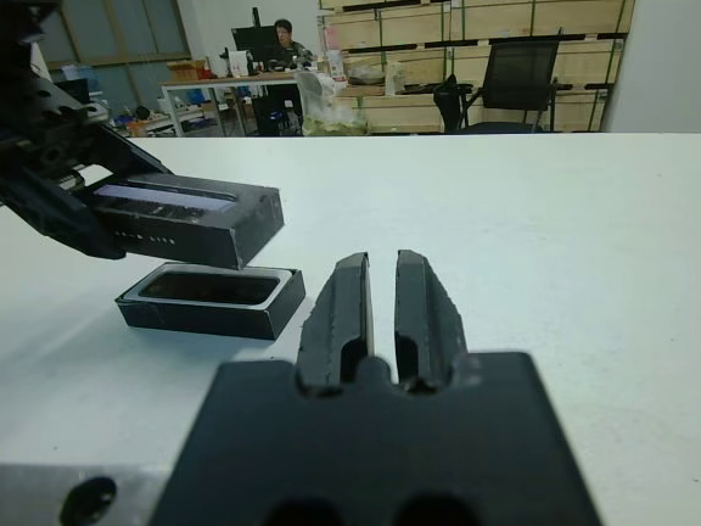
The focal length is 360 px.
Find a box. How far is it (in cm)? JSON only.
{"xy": [207, 303], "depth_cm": 21.8}
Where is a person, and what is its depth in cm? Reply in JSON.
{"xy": [281, 37], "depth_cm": 354.8}
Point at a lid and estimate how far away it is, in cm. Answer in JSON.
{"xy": [183, 219], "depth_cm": 19.5}
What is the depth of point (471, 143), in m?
0.627
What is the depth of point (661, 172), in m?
0.438
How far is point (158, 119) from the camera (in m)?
3.649
